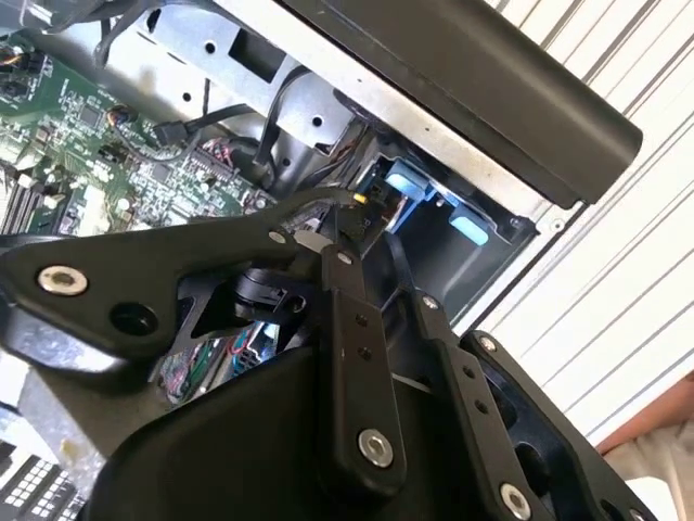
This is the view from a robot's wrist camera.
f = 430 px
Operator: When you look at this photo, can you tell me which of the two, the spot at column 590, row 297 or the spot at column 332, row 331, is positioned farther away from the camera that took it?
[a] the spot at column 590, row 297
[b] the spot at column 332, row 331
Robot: a
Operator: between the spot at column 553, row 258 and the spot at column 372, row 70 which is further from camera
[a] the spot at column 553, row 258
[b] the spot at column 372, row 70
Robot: a
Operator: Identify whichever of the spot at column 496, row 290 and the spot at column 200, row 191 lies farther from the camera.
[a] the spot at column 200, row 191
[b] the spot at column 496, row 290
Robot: a
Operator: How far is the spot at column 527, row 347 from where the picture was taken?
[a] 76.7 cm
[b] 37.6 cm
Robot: b
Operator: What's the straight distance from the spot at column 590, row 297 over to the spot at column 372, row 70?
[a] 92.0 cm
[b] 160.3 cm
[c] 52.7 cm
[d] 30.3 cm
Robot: d
